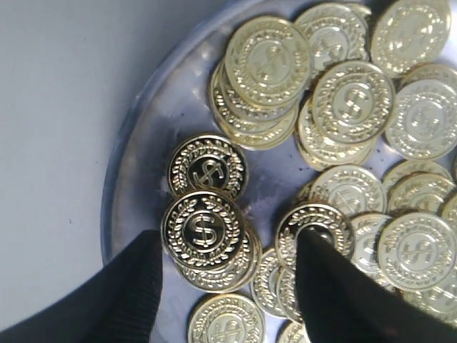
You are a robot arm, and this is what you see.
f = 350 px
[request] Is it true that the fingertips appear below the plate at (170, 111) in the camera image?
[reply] yes
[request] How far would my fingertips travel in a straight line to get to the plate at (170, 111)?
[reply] 2.3 inches
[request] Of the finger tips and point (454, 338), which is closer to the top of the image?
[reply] the finger tips
